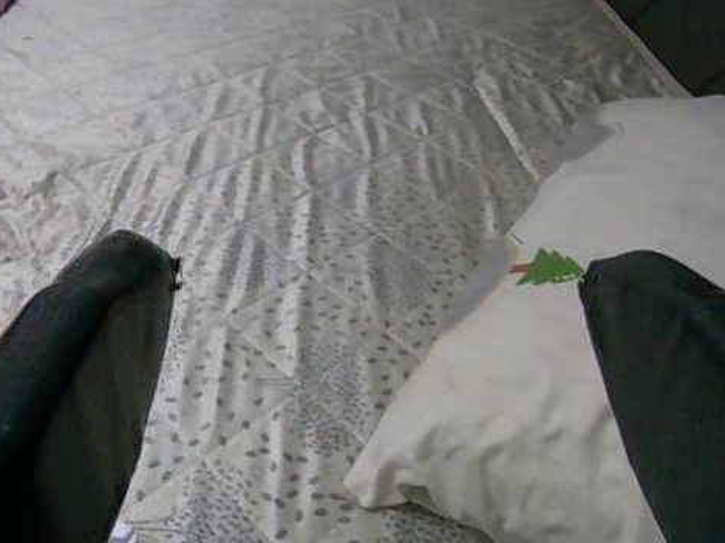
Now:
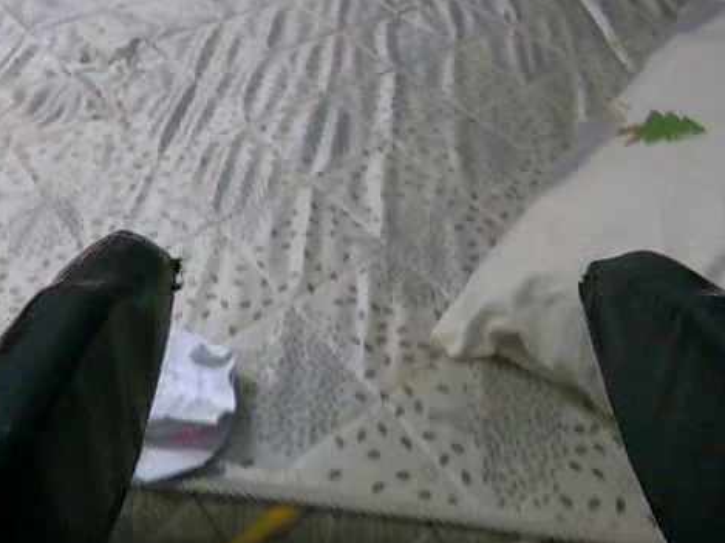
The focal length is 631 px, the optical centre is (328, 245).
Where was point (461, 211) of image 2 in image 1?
[374, 341]
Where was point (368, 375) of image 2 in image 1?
[279, 535]
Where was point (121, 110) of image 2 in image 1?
[34, 251]
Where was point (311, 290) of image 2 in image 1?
[223, 442]
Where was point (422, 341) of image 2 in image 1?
[334, 491]
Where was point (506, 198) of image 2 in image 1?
[419, 325]
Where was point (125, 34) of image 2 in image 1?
[43, 168]
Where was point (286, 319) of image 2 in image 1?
[197, 477]
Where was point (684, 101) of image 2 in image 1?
[566, 239]
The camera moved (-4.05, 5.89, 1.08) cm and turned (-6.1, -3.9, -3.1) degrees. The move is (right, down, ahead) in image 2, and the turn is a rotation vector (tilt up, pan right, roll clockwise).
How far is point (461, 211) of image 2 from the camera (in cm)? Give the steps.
Match in image 1: (374, 341)
Lens distortion: small
Without the rotation = (374, 341) rotated by (6.1, 3.9, 3.1) degrees = (413, 277)
Parallax in y = 277 − 211 = 66 px
Pixels from centre = 277 − 245 = 32 px
Depth = (focal length × move down − pixels from centre × move ahead) / parallax = (631 × 5.89 − 32 × 1.08) / 66 = (3716.59 − 34.56) / 66 = 3682.03 / 66 = 55.8 cm
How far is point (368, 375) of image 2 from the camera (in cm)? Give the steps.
Match in image 1: (279, 535)
Lens distortion: small
Without the rotation = (279, 535) rotated by (6.1, 3.9, 3.1) degrees = (310, 455)
Parallax in y = 455 − 375 = 80 px
Pixels from centre = 455 − 245 = 210 px
Depth = (focal length × move down − pixels from centre × move ahead) / parallax = (631 × 5.89 − 210 × 1.08) / 80 = (3716.59 − 226.8) / 80 = 3489.79 / 80 = 43.6 cm
